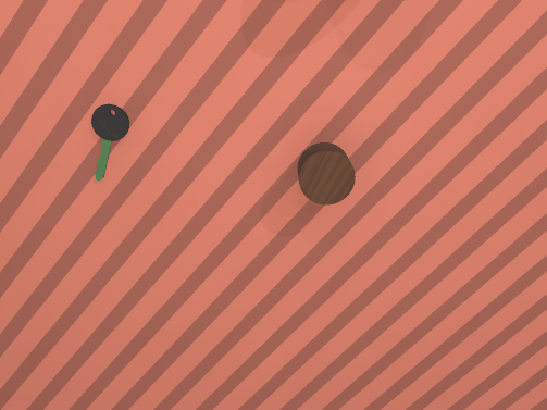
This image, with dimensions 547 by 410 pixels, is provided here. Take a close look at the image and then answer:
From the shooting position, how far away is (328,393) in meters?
0.40

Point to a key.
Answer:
(108, 132)

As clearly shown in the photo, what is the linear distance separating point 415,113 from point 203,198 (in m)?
0.17

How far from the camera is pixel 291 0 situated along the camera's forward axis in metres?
0.29

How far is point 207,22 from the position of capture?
296mm

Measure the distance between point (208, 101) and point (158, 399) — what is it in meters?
0.27

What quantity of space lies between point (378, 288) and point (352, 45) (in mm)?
189

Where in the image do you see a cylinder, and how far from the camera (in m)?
[325, 173], 0.304 m

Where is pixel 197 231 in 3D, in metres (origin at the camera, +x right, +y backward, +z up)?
(-0.058, -0.349, -0.020)

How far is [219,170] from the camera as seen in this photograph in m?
0.33

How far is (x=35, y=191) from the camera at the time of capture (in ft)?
1.11

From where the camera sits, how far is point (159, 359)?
39.2 cm

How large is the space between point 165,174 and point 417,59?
0.637 ft

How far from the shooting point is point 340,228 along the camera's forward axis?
347 millimetres

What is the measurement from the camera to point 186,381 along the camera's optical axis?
40.0cm

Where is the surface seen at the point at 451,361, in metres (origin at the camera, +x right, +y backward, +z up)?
(0.155, -0.390, -0.136)
